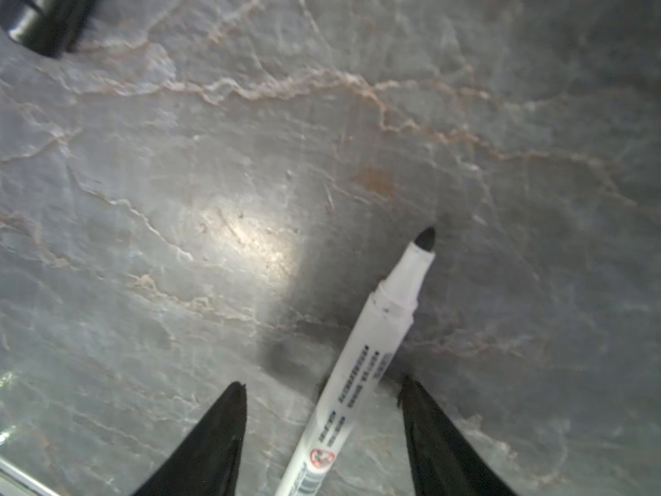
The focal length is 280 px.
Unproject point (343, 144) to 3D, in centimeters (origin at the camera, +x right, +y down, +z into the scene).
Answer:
(0.3, -2.6, 7.5)

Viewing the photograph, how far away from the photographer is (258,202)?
0.08 m

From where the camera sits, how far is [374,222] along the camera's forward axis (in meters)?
0.08

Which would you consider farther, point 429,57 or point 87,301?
point 87,301

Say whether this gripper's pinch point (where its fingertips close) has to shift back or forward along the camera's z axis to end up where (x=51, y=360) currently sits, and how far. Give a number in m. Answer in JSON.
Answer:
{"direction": "forward", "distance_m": 0.031}

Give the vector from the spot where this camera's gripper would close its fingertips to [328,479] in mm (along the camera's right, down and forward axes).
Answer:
(2, 40, 20)

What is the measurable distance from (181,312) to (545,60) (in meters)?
0.13

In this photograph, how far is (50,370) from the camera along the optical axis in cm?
13.0

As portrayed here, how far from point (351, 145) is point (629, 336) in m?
0.09

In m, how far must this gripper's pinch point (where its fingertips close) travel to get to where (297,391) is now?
0.01

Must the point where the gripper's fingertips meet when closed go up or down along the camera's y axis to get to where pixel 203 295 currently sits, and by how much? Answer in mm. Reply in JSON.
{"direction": "up", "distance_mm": 32}

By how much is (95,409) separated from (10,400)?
0.06m

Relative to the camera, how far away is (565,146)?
6.7 cm

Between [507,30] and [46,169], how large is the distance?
146 millimetres

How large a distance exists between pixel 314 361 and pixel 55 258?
110mm

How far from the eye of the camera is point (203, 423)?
0.07 metres

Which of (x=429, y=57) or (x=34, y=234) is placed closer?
(x=429, y=57)

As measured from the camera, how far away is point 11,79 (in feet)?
0.28

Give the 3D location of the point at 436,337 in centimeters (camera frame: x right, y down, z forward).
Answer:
(3.3, 2.6, 8.8)

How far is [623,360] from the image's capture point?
0.264 feet

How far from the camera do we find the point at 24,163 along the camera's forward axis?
9.6 cm

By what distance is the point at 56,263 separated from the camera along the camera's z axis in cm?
10.8

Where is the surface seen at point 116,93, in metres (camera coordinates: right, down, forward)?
(-0.066, -0.044, 0.082)

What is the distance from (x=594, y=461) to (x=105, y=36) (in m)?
0.19

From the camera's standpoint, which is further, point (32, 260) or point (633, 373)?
point (32, 260)
